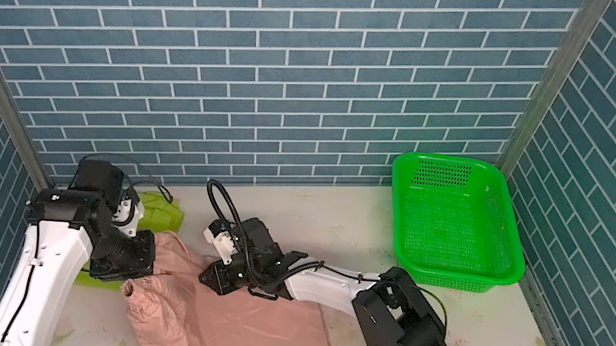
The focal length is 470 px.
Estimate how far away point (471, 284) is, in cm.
99.4
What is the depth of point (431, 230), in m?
1.151
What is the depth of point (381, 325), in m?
0.618
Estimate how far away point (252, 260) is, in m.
0.846
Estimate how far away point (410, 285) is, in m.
0.652
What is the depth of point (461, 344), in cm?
95.8
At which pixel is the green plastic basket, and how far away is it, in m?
(455, 219), 1.182 m
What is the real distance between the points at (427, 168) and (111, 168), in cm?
84.7
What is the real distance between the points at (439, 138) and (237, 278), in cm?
64.7
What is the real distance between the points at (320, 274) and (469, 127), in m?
0.664
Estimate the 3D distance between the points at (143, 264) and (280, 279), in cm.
23.4
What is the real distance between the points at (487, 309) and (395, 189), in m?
0.331
